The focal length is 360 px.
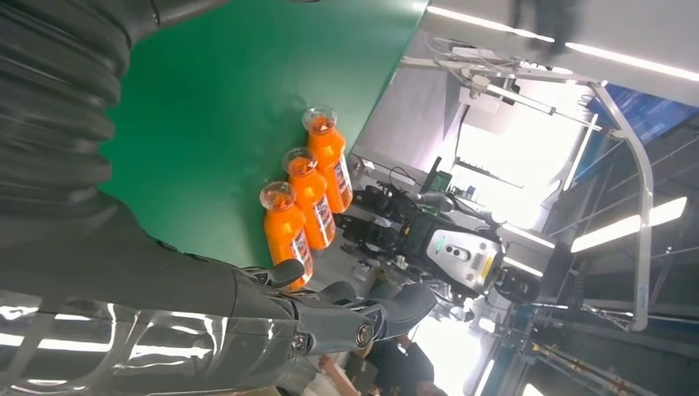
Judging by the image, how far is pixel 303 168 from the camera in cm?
57.4

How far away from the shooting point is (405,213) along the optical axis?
63.49 inches

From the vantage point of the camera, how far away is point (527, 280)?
5.102 ft

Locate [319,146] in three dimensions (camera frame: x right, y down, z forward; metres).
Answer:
(-0.048, -0.094, 0.594)

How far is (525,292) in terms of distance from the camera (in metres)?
1.548

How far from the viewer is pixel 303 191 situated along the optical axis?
1.971ft

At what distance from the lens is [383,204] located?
5.494 ft

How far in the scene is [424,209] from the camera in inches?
62.61

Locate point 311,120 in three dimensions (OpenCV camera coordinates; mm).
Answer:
(-59, -134, 573)

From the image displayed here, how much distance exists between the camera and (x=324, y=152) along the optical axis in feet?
1.975

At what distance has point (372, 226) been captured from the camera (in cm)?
171.2
